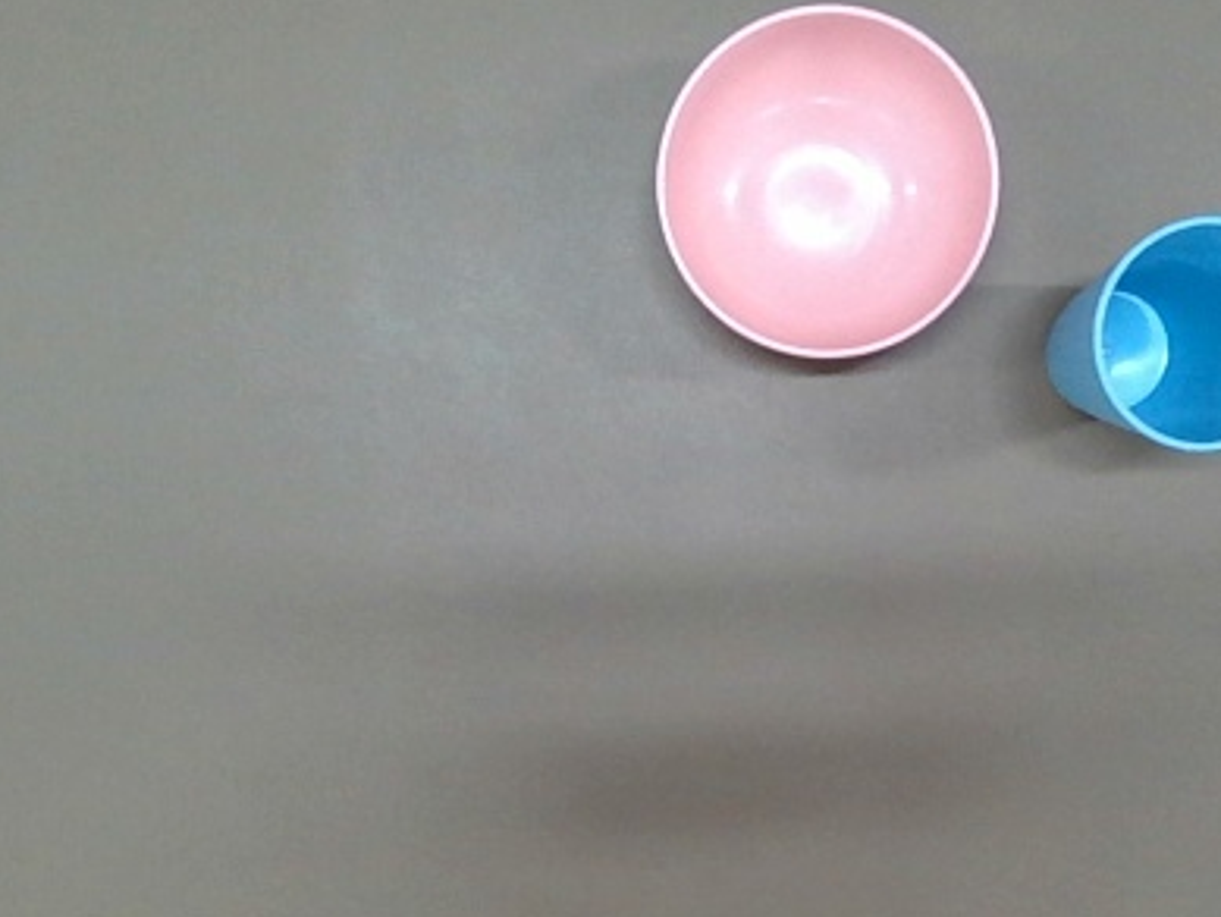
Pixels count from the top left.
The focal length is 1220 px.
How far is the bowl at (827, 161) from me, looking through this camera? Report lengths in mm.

513

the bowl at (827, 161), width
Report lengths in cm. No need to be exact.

13

